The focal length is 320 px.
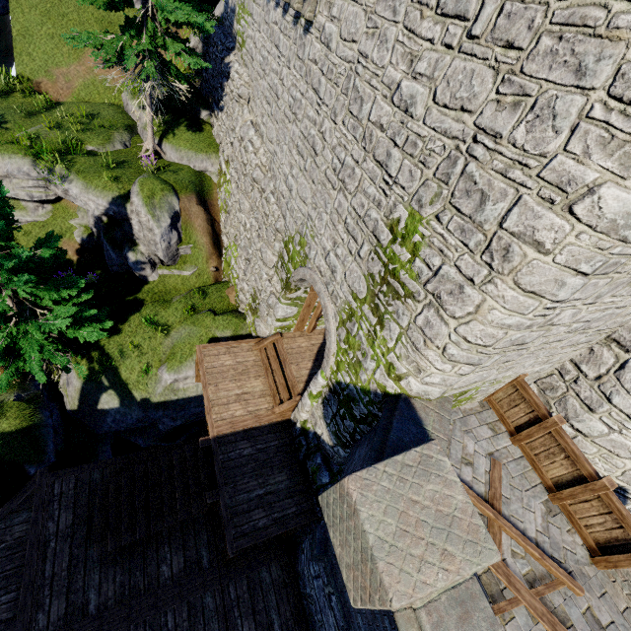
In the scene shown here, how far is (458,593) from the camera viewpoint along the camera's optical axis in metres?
4.00

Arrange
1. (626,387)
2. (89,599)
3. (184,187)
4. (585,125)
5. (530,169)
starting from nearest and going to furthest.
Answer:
1. (585,125)
2. (530,169)
3. (626,387)
4. (89,599)
5. (184,187)

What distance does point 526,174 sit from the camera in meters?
3.50

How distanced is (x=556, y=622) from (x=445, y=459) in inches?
151

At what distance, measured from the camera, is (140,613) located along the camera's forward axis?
7824 mm

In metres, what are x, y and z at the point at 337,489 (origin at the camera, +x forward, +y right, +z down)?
(4.25, 0.30, 2.34)

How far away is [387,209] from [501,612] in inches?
264

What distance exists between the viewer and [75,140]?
12.8 meters

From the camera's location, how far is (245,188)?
39.3 ft

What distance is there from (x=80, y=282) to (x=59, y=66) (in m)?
13.7

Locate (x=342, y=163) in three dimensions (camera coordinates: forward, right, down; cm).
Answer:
(681, 59, -329)

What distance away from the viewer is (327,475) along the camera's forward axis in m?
8.52

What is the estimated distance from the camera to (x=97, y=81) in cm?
1589

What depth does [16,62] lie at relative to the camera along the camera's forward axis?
14711 mm

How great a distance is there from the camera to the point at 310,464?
8.87 meters

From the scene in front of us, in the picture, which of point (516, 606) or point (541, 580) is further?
point (541, 580)

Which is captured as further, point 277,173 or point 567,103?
point 277,173

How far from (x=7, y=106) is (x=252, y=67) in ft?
36.1

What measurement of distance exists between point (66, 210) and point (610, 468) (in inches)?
774

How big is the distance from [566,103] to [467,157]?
3.68ft

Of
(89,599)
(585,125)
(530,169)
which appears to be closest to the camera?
(585,125)

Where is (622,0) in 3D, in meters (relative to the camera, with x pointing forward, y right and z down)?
(2.71, 2.63, -2.70)

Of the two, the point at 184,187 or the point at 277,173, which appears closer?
the point at 277,173
